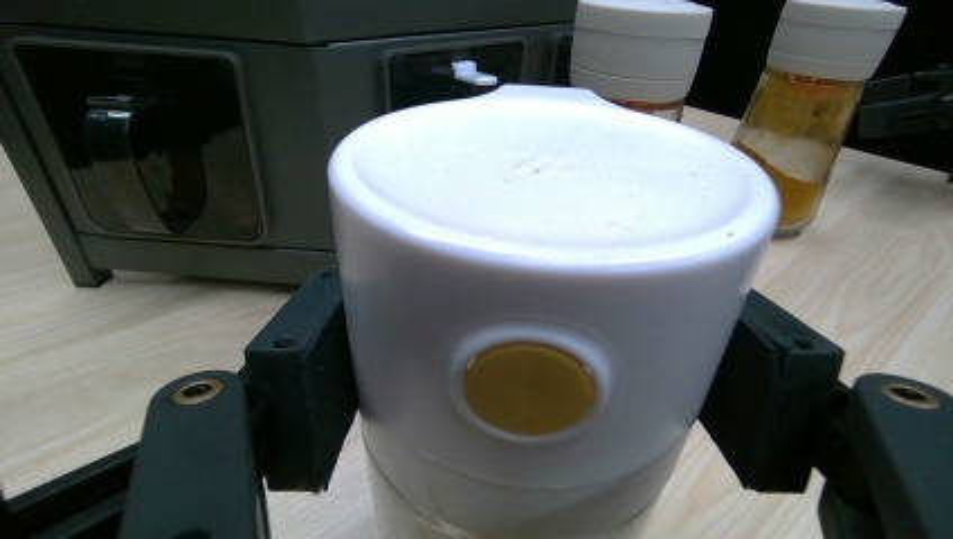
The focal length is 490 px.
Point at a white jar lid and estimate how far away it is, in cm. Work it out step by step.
Pixel: (637, 37)
Edges: (573, 42), (700, 55)
Apparent size = √((700 - 573)² + (55 - 42)²) = 128 px
Physical size ≈ 5.9 cm
Depth = focal length · physical size / apparent size = 490 · 5.9 / 128 = 22.6 cm
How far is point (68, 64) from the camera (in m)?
0.185
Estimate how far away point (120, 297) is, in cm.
22.1
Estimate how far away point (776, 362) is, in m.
0.068
